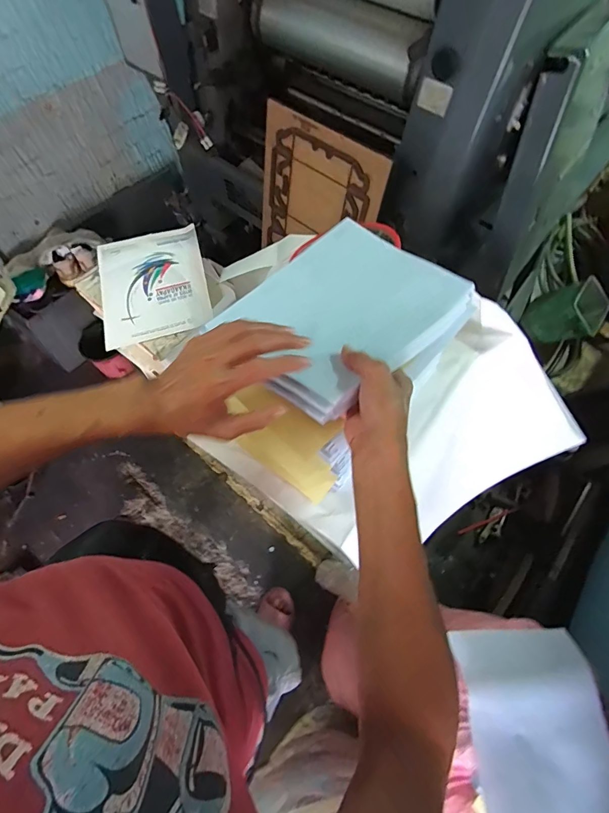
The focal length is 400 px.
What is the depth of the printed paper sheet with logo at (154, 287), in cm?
88.8
